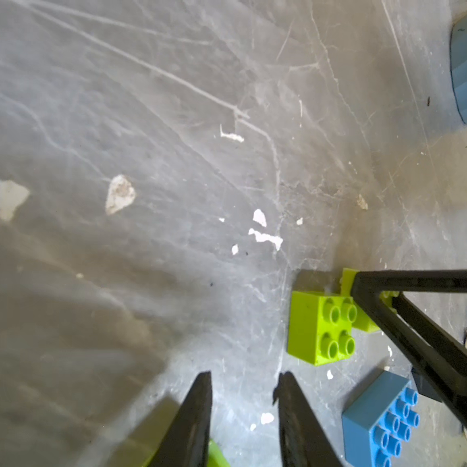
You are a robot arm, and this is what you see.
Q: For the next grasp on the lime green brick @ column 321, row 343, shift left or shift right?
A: right
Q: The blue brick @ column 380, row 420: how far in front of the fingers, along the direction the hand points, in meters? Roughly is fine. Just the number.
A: 0.04
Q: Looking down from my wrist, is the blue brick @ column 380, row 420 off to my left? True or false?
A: False.
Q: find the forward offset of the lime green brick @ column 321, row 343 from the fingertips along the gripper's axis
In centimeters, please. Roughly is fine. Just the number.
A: 4
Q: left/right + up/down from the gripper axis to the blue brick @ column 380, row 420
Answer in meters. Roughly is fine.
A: right by 0.09, then down by 0.09
